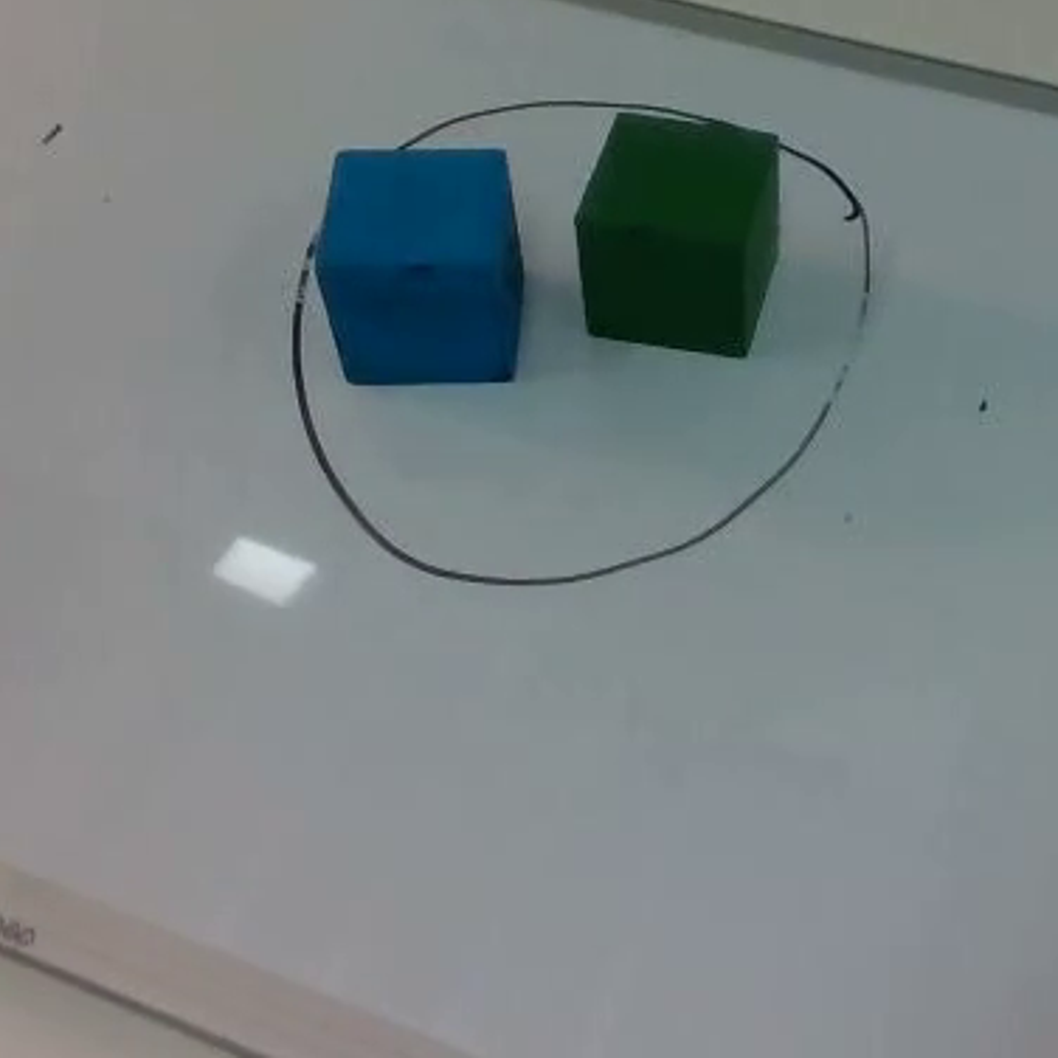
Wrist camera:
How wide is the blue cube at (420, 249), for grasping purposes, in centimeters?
5.7
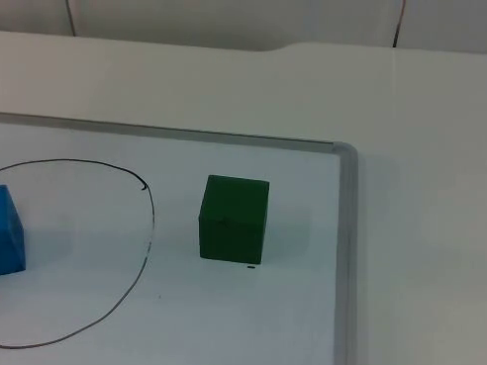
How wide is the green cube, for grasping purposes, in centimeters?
5.0
